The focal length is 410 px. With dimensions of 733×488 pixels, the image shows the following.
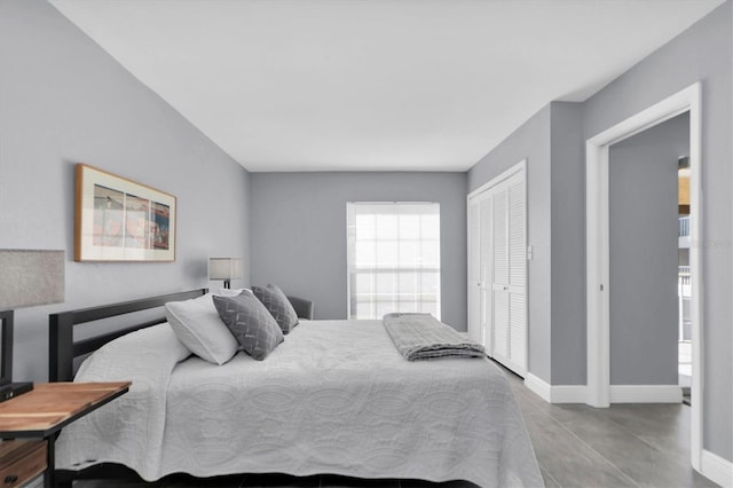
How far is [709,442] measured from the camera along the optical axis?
7.51 feet

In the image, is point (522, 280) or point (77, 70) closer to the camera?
point (77, 70)

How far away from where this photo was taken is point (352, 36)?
96.4 inches

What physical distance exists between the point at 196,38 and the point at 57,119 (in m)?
0.87

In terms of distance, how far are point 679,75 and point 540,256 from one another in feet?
5.60

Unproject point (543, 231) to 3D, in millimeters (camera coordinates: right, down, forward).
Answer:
(1580, -107, 3697)

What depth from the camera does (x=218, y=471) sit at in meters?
2.04

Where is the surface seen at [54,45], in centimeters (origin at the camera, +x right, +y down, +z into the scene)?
(-163, -104, 216)

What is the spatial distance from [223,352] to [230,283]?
289 centimetres

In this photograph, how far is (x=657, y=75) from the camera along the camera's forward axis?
107 inches

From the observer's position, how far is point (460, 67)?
2.84 meters

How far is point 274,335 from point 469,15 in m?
2.20

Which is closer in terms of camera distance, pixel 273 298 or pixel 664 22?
pixel 664 22

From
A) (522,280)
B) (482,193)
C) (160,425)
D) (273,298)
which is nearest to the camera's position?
(160,425)

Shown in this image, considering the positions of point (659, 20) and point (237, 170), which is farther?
point (237, 170)

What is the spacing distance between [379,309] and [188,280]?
303 centimetres

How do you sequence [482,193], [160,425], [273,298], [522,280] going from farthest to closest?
[482,193], [522,280], [273,298], [160,425]

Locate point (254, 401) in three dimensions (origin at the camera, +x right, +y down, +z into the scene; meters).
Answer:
(-0.56, 0.79, 2.08)

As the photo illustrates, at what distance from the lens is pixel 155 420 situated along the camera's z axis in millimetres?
2018

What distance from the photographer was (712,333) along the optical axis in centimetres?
228

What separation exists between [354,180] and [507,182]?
7.82ft

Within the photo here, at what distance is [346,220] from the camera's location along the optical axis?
6.13 meters

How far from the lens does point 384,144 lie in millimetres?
4742
